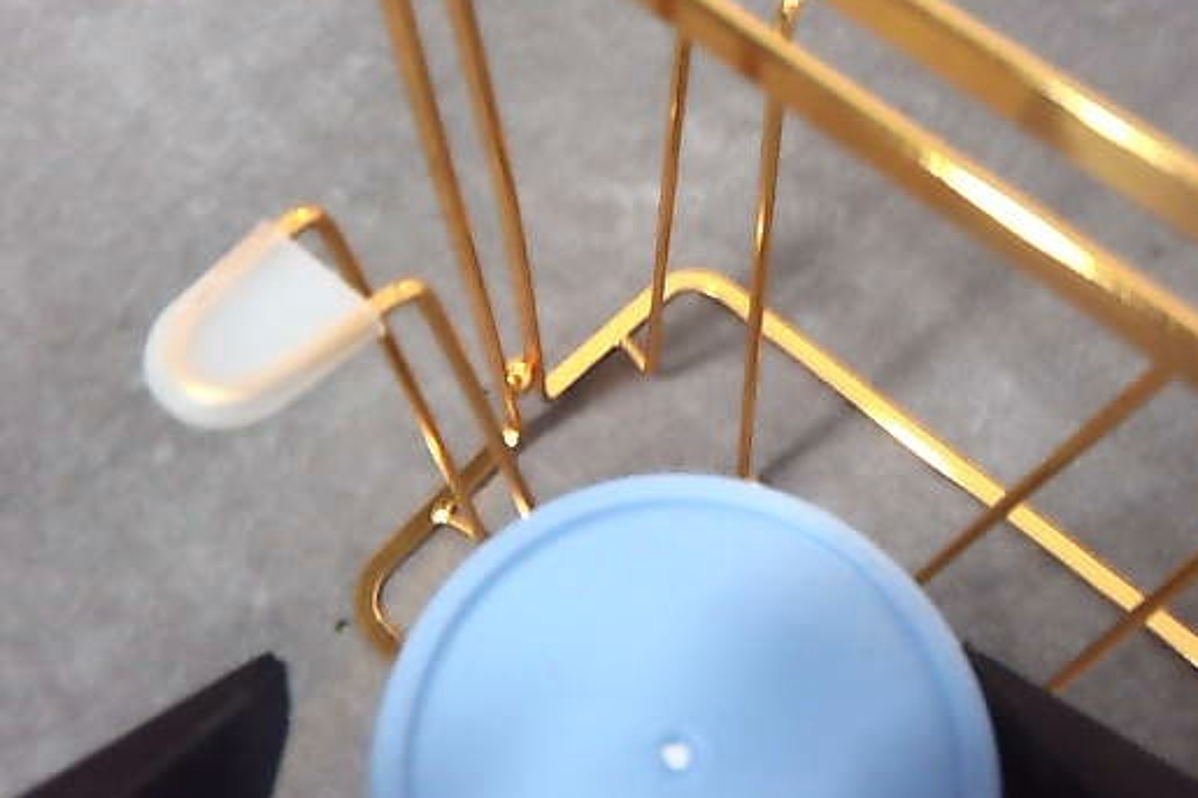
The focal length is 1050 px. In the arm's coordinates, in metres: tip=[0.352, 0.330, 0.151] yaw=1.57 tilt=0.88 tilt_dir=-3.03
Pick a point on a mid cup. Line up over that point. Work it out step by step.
Mid cup: at (685, 741)
Spot straight below the gripper: (622, 685)
Error right in the image: about 0.008 m
Error up in the image: about -0.012 m
Image right, in the arm's axes = (cos(yaw), sin(yaw)) = (cos(1.57), sin(1.57)) = (0.001, 1.000)
Image up, in the arm's axes = (-sin(yaw), cos(yaw)) = (-1.000, 0.001)
Move = error right * image right + error up * image up = 0.008 * (0.001, 1.000) + (-0.012) * (-1.000, 0.001) = (0.012, 0.008) m
Goal = tip + move = (0.352, 0.330) + (0.012, 0.008) = (0.364, 0.338) m
Distance to move = sqrt(0.012^2 + 0.008^2) = 0.014 m
Lined up before moving (within 0.02 m)? 0.014 < 0.02, so yes
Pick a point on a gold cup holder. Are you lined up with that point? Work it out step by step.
Gold cup holder: at (954, 171)
Spot straight below the gripper: (622, 685)
Error right in the image: about 0.033 m
Error up in the image: about 0.028 m
Image right, in the arm's axes = (cos(yaw), sin(yaw)) = (cos(1.57), sin(1.57)) = (0.001, 1.000)
Image up, in the arm's axes = (-sin(yaw), cos(yaw)) = (-1.000, 0.001)
Move = error right * image right + error up * image up = 0.033 * (0.001, 1.000) + 0.028 * (-1.000, 0.001) = (-0.028, 0.033) m
Goal = tip + move = (0.352, 0.330) + (-0.028, 0.033) = (0.324, 0.363) m
Distance to move = sqrt((-0.028)^2 + 0.033^2) = 0.043 m
Lined up (within 0.02 m)? 0.043 >= 0.02, so no
